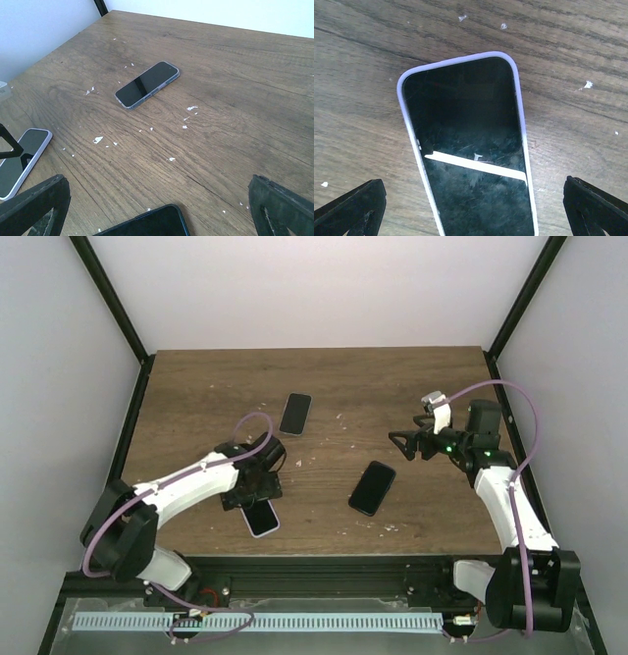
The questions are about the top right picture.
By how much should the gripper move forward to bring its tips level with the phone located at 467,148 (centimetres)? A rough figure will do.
4 cm from the fingertips.
